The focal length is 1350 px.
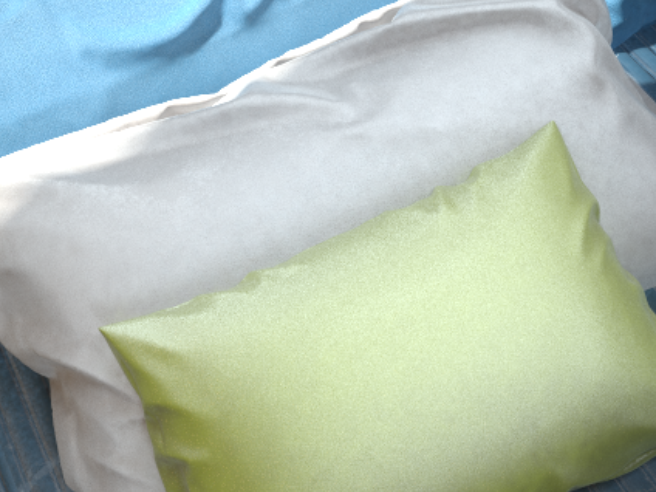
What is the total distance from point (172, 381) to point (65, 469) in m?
0.20

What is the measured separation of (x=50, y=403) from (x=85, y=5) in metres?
0.40

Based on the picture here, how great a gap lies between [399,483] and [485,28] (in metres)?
0.46

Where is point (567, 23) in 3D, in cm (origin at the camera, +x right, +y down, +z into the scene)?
(24, -22, 134)

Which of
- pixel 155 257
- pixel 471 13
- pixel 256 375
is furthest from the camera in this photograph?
pixel 471 13

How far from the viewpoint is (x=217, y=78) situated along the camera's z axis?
141 cm

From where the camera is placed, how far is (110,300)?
1.25 metres

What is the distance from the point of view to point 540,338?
46.7 inches

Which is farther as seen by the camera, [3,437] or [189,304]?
[3,437]

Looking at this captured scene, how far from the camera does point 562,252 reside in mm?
1222

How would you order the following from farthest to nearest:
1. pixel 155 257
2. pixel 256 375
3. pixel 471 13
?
1. pixel 471 13
2. pixel 155 257
3. pixel 256 375

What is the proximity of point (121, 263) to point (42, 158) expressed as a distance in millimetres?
142

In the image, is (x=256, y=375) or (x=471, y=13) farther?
(x=471, y=13)

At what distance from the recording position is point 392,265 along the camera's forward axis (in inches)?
47.3

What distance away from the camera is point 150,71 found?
4.53ft

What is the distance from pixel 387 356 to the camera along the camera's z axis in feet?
3.82

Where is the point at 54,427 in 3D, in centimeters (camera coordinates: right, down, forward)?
(-26, 17, 134)

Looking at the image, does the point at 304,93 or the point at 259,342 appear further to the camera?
the point at 304,93

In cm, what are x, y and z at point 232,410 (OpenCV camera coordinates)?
(-8, 13, 117)

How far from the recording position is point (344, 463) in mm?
1147

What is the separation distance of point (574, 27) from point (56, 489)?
670mm

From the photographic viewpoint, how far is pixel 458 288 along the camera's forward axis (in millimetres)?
1189

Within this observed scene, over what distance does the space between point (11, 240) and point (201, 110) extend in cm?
21
